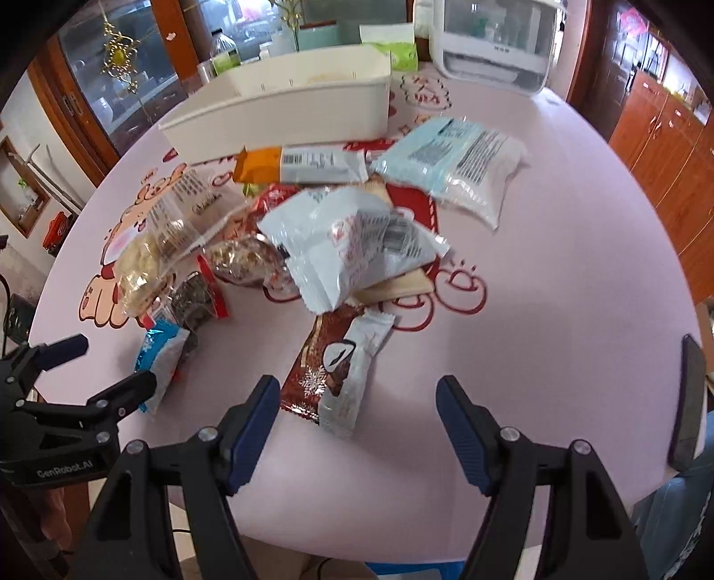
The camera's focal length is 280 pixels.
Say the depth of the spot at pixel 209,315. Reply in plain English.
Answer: From the lens, the spot at pixel 209,315 is about 19.5 centimeters away.
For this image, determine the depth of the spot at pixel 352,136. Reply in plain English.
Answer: Looking through the camera, the spot at pixel 352,136 is about 27.5 centimeters away.
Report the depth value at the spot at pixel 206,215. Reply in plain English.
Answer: The camera sees the spot at pixel 206,215 at a depth of 20.6 centimeters.
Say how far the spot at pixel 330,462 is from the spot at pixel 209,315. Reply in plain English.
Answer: The spot at pixel 330,462 and the spot at pixel 209,315 sit about 14.3 centimeters from each other.
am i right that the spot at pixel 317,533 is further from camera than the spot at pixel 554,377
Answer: no
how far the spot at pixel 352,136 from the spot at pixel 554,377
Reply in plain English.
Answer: Measured point to point, the spot at pixel 352,136 and the spot at pixel 554,377 are 31.6 centimeters apart.
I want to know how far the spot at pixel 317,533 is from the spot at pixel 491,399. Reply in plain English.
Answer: Taking depth into account, the spot at pixel 317,533 and the spot at pixel 491,399 are 14.5 centimeters apart.
